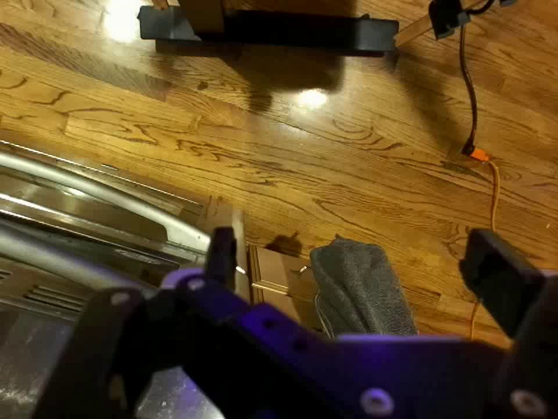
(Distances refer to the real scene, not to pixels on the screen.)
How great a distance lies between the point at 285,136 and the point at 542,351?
3.866 ft

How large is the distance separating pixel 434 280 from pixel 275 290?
697mm

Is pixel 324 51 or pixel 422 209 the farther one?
pixel 422 209

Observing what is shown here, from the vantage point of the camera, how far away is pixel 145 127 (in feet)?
3.926

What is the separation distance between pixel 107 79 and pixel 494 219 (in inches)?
47.93

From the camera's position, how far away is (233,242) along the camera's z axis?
0.149 metres

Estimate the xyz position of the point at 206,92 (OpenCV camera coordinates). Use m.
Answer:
(-0.204, -0.329, 1.196)

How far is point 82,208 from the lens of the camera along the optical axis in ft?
2.347

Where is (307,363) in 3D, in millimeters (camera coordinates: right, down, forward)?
(5, 29, 80)

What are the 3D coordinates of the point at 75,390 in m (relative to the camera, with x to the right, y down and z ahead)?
(-0.038, 0.034, 0.079)

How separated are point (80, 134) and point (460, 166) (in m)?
1.110

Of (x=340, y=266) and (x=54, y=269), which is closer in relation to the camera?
(x=54, y=269)

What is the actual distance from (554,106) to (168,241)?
1.220 metres

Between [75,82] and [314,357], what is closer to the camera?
[314,357]

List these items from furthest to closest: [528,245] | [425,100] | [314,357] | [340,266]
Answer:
[528,245] → [425,100] → [340,266] → [314,357]

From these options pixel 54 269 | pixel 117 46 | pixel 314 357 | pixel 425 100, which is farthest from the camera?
pixel 425 100

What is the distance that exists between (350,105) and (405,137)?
0.191 meters

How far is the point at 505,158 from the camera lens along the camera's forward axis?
1.305 m

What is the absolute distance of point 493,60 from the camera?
49.13 inches

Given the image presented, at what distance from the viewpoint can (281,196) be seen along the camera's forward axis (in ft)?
4.163

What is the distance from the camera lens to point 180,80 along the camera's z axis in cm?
118.4

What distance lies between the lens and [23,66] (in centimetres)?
114.0

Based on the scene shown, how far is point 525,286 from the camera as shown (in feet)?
0.415
